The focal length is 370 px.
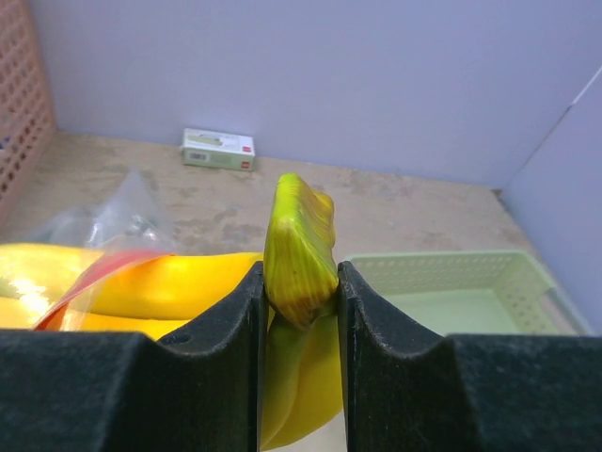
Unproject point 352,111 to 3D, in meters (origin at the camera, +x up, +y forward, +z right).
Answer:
(0.203, 0.629, 0.077)

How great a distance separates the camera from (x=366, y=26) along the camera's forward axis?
0.54 m

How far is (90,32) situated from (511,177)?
805mm

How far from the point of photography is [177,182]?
0.55m

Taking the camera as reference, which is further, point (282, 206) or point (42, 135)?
point (42, 135)

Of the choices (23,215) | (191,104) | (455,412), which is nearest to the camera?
(455,412)

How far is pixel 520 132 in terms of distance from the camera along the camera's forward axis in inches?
27.96

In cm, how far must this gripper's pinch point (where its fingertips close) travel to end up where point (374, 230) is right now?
45.9

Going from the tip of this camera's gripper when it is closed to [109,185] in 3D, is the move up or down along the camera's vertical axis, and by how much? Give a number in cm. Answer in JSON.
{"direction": "up", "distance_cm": 8.0}

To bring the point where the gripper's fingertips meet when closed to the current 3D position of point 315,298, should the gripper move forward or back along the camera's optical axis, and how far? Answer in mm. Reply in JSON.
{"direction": "back", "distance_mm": 33}

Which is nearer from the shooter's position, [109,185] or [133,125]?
[109,185]

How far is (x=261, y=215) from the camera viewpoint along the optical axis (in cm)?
55.4

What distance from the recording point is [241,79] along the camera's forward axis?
0.56 m

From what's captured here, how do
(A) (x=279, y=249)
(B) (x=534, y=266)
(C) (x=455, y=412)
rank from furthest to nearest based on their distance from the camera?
(B) (x=534, y=266) > (A) (x=279, y=249) > (C) (x=455, y=412)

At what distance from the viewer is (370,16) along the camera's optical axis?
52.6 cm

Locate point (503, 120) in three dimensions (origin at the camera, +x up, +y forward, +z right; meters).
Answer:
(0.207, 0.685, 0.368)

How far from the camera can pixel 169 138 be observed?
0.61 metres

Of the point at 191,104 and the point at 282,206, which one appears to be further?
the point at 191,104

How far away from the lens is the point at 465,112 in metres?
0.66

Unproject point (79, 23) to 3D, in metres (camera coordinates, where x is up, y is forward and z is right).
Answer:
(0.273, 0.480, -0.300)

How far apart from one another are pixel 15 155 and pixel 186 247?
237 millimetres

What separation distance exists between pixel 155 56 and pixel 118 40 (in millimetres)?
49

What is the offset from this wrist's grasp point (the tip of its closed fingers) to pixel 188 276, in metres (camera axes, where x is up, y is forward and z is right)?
(-0.006, 0.025, -0.055)

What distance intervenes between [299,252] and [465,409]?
0.08 m

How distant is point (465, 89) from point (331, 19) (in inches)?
10.52

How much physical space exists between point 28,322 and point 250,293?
0.12m

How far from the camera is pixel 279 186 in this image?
13.0cm
